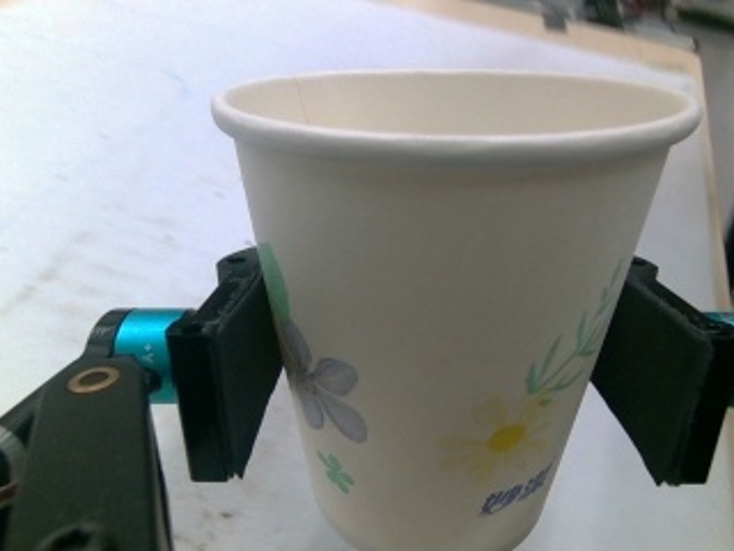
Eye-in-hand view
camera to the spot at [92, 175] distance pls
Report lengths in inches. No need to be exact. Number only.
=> 10
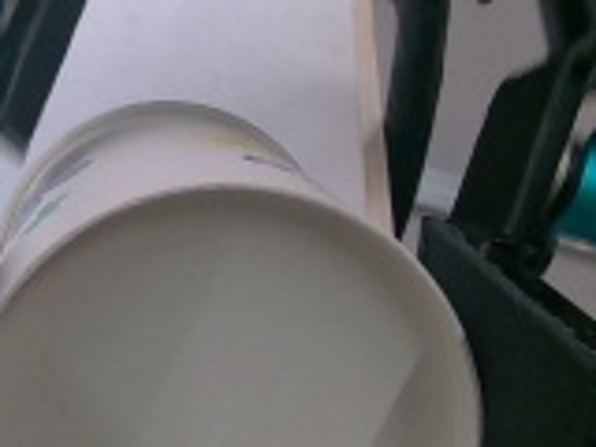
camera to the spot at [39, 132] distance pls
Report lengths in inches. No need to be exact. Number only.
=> 11
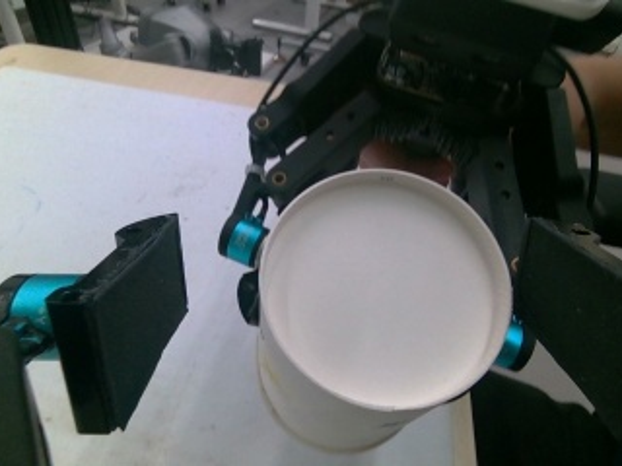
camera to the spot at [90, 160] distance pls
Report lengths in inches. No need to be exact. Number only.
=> 14
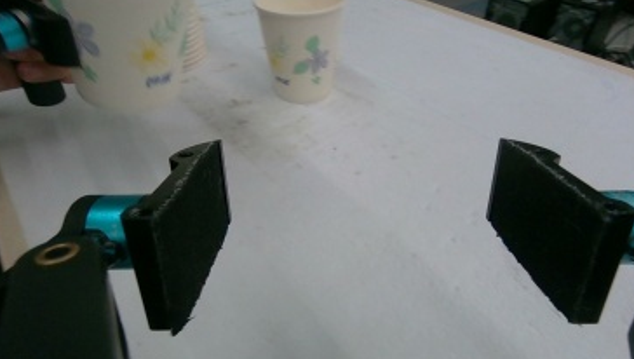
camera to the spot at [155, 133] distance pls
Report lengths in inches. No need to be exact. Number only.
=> 12
